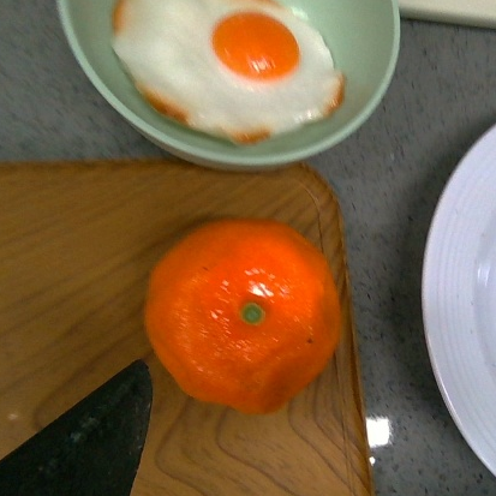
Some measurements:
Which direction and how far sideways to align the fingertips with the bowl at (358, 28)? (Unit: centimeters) 1.5 cm right
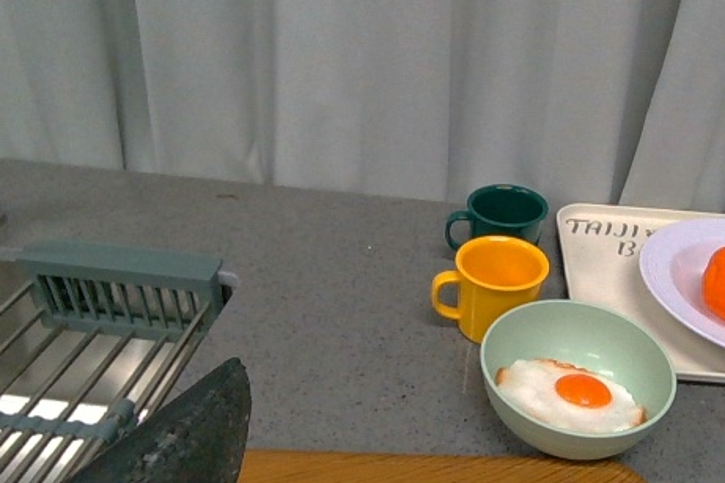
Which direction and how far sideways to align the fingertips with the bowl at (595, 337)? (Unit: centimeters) 10.2 cm right
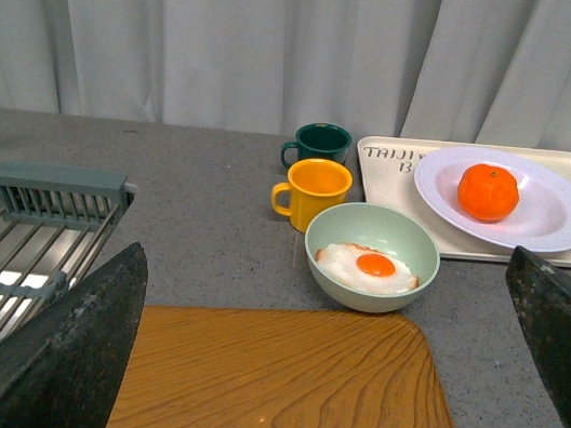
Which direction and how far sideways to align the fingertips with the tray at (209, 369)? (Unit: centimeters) 7.2 cm left
